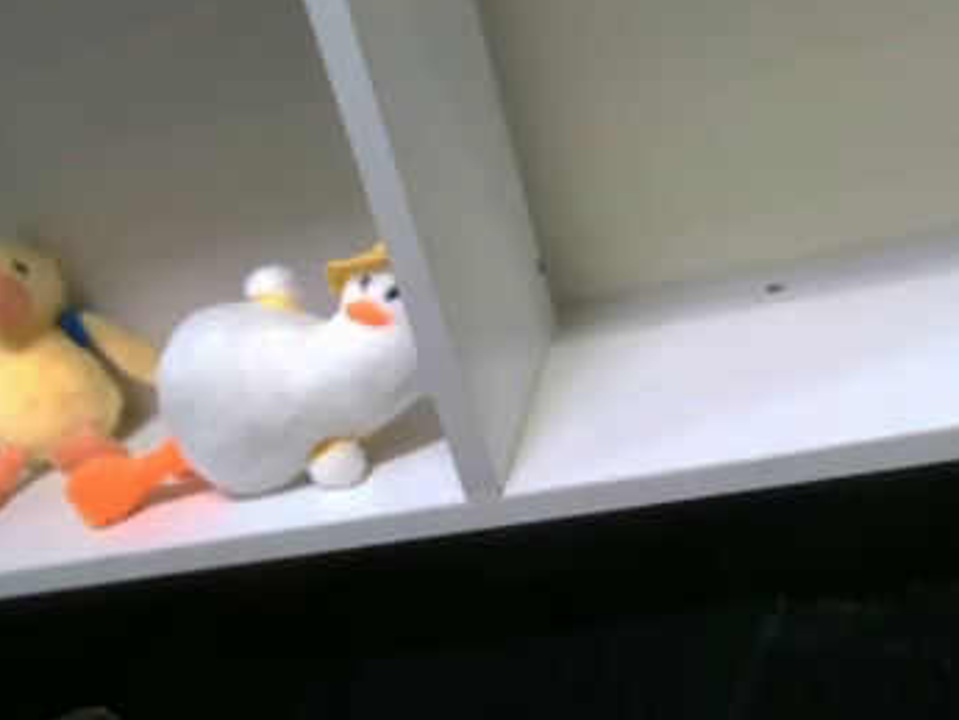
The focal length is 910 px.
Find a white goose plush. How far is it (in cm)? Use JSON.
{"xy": [284, 382], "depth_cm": 34.0}
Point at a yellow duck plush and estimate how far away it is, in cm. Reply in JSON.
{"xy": [26, 368], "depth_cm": 43.7}
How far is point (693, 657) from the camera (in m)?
0.356
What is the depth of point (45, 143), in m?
0.435
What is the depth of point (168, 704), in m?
0.412
